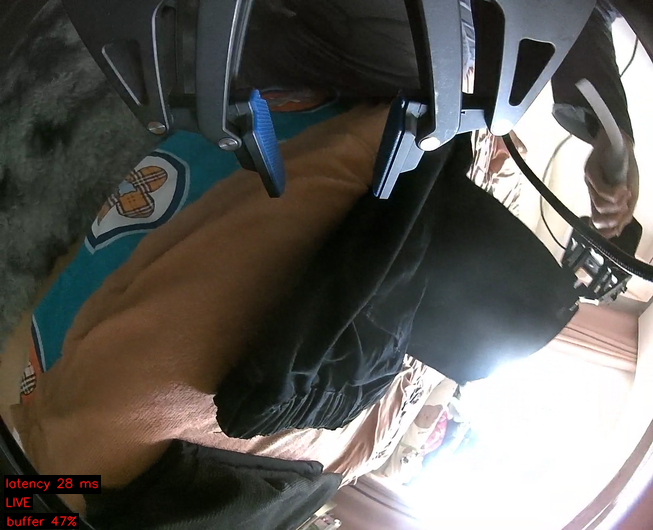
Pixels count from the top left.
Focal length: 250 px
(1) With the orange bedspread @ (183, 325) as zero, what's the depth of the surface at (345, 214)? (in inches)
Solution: 1.9 inches
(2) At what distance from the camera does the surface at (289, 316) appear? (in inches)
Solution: 4.5 inches
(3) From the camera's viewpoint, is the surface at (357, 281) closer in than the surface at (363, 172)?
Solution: yes
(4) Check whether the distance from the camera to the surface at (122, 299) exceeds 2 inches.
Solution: yes
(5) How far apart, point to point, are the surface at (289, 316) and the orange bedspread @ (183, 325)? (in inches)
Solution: 2.2 inches
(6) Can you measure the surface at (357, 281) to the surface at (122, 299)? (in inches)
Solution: 5.0 inches
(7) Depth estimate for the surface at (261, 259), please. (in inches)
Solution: 5.2 inches
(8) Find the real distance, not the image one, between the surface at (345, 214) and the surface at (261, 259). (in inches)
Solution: 2.3 inches
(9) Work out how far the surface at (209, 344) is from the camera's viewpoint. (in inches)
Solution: 4.6 inches
